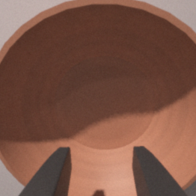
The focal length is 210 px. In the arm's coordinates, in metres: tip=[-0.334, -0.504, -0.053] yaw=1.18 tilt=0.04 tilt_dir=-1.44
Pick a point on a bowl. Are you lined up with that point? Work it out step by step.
Bowl: pixel (105, 98)
Spot straight below the gripper: (103, 121)
Offset right in the picture: about 0.002 m
Offset up in the picture: about 0.018 m
Picture right, in the arm's axes = (cos(yaw), sin(yaw)) = (cos(1.18), sin(1.18)) = (0.381, 0.925)
Picture up, in the arm's axes = (-sin(yaw), cos(yaw)) = (-0.925, 0.381)
Move = offset right * picture right + offset up * picture up = 0.002 * (0.381, 0.925) + 0.018 * (-0.925, 0.381) = (-0.016, 0.009) m
Target = tip + move = (-0.334, -0.504) + (-0.016, 0.009) = (-0.350, -0.495) m
Distance to move = sqrt((-0.016)^2 + 0.009^2) = 0.018 m
Lined up (within 0.02 m)? 0.018 < 0.02, so yes
